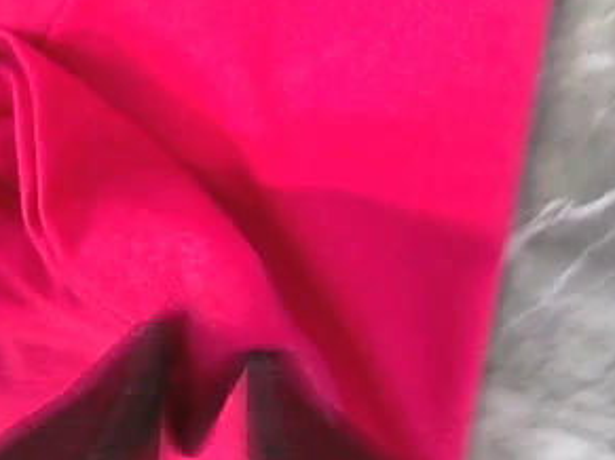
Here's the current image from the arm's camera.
distance from camera to the spot at <377, 195>? Tell me briefly. Answer: Estimated at 174 millimetres.
What's the depth of the spot at <182, 300> in this frame? Tell me briefly. Answer: 169 millimetres from the camera.
From this vantage point, how far off is the spot at <368, 167>? Tell me briefly. Answer: I'd estimate 172 millimetres.
distance camera the spot at <110, 345>
Tell me briefly. Answer: Approximately 201 millimetres.
From the camera, how far is the spot at <271, 349>? Tell me briefly. Answer: Close to 125 millimetres.
Measure the spot at <110, 345> to the spot at <377, 195>, straight line. Tell me briefly. Answer: approx 77 millimetres
Please tell me the depth of the spot at <39, 209> as seen from the camera. Tell me briefly. Answer: It's about 178 millimetres away.
How far is the spot at <271, 349> located from the spot at <368, 167>? Tell me briefly. Answer: Estimated: 59 millimetres.
